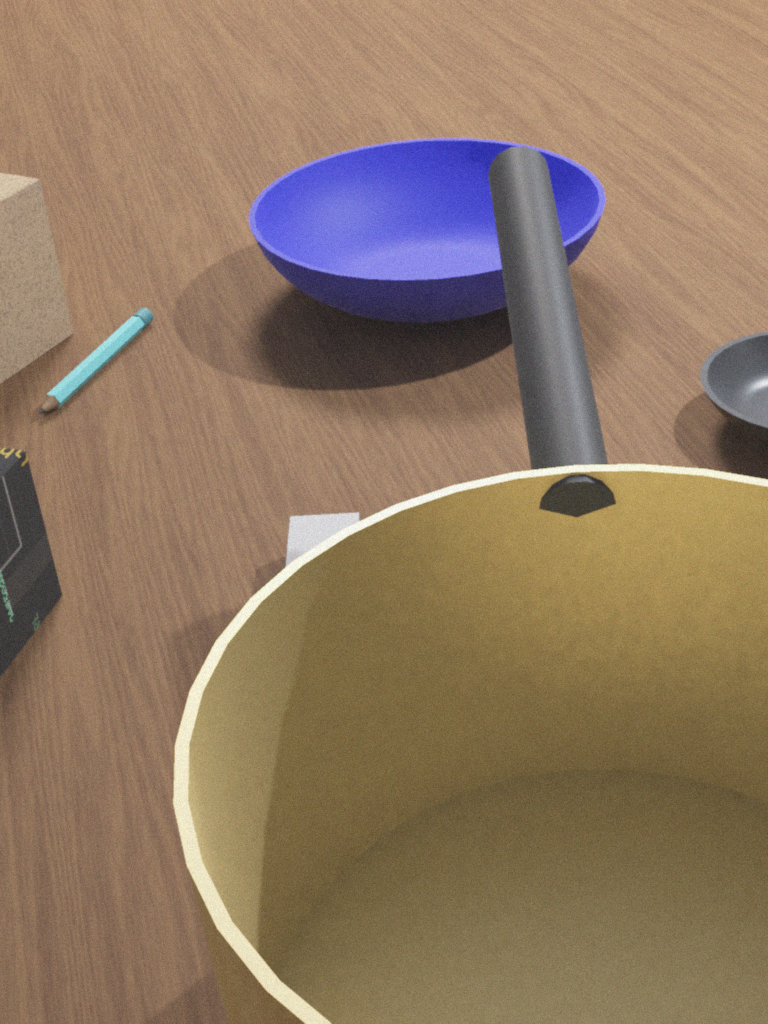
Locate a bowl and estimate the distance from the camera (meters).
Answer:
(407,227), 0.786 meters

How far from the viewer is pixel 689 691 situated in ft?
1.370

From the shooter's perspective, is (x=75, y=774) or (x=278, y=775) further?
(x=75, y=774)

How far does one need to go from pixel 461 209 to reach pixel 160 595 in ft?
1.135

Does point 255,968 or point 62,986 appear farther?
point 62,986

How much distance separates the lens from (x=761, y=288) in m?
0.715

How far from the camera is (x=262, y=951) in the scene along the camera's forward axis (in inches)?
14.64

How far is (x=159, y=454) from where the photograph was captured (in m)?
0.623

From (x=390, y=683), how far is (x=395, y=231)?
1.433 ft

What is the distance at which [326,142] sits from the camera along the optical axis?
932 mm

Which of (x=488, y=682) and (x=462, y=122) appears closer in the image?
(x=488, y=682)

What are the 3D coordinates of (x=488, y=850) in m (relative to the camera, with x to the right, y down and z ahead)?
(0.031, 0.101, 0.418)

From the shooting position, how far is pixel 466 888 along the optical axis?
407 millimetres

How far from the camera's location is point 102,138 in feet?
3.177

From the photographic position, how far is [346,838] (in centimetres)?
41.2

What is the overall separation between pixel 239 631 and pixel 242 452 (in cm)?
28.9

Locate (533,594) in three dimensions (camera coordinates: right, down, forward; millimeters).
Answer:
(43, 24, 403)

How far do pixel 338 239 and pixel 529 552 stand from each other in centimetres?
41.5
